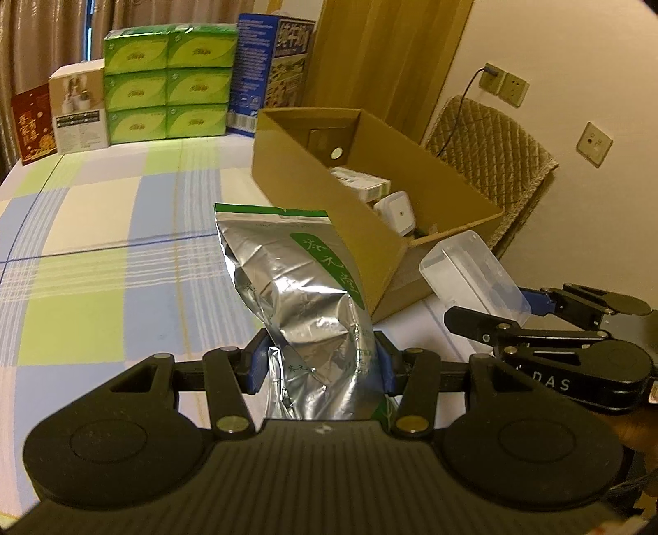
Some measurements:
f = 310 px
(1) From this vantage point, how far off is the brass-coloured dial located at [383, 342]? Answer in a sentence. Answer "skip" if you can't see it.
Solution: skip
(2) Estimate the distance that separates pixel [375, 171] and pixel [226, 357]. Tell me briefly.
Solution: Somewhere around 0.511 m.
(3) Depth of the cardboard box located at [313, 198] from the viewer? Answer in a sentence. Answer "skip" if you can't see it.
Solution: That's 0.359 m.
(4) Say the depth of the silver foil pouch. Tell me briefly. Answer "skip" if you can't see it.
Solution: About 0.134 m from the camera.
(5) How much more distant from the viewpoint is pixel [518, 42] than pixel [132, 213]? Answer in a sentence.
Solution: Depth difference is 0.192 m.
